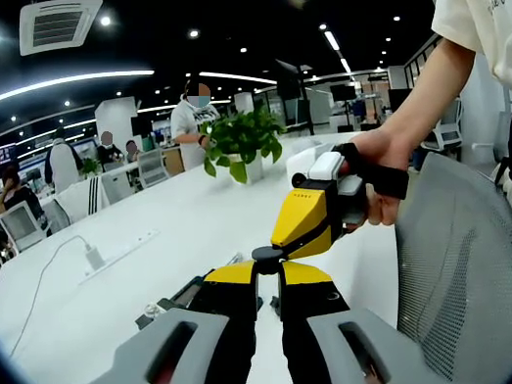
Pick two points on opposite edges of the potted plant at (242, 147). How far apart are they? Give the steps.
Physical size ≈ 29.8 cm
Opposite edges: (205, 150), (280, 144)
Size in the image = √((280 − 205)² + (150 − 144)²) = 75 px
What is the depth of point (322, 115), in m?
5.508
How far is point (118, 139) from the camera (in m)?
4.349
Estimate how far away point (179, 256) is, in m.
0.403
